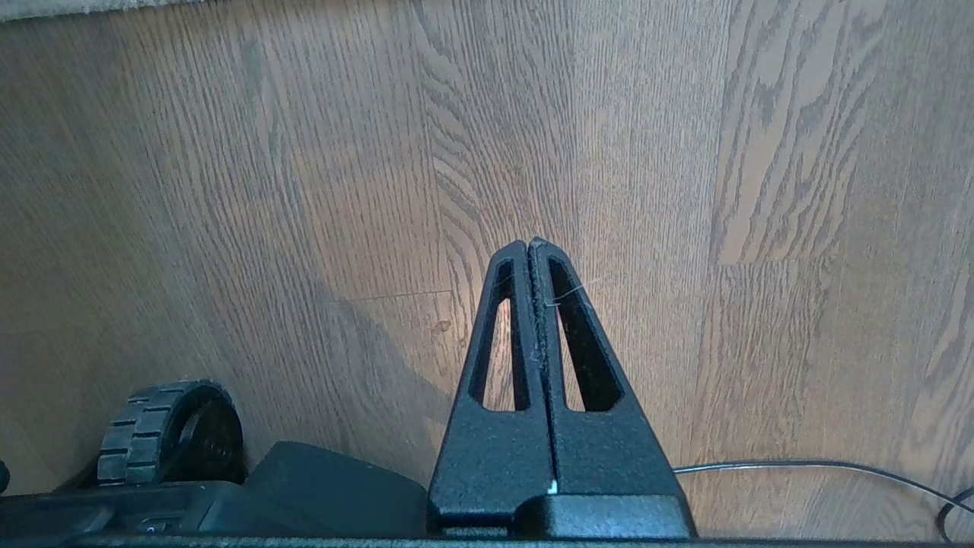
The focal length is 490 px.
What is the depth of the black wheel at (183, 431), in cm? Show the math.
Physical size ≈ 12.5 cm
Edge pixels: (105, 434), (241, 430)
Size in pixels = √((241 − 105)² + (434 − 430)²) = 136 px
Distance from the camera = focal length × physical size ÷ size in pixels = 490 × 12.5 ÷ 136 = 45.0 cm
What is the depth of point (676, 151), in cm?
42.4
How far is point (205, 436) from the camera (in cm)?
47.3
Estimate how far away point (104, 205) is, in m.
0.448
